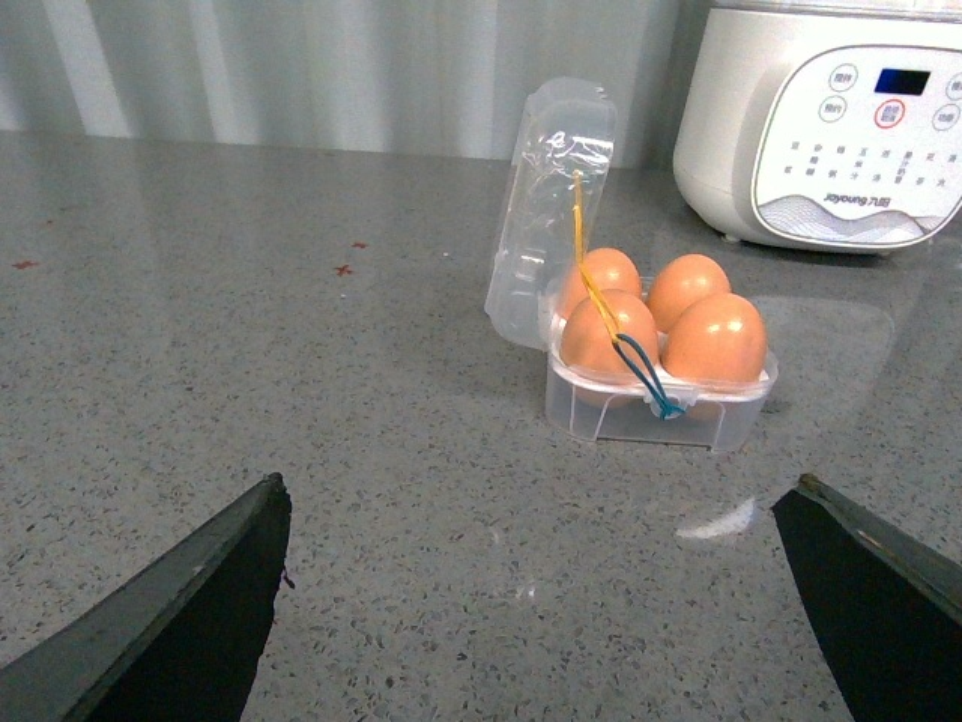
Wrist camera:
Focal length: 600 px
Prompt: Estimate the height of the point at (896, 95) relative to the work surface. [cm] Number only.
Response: 12.6

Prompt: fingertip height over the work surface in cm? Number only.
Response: 9.8

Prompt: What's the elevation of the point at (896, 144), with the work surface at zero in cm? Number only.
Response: 9.6

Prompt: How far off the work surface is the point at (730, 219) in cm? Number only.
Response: 2.5

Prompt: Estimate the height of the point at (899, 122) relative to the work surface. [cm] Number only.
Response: 11.0

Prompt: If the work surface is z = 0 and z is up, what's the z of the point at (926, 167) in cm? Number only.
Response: 8.3

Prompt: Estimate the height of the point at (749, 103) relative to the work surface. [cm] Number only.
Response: 11.1

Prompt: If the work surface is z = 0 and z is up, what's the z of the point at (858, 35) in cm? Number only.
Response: 15.9

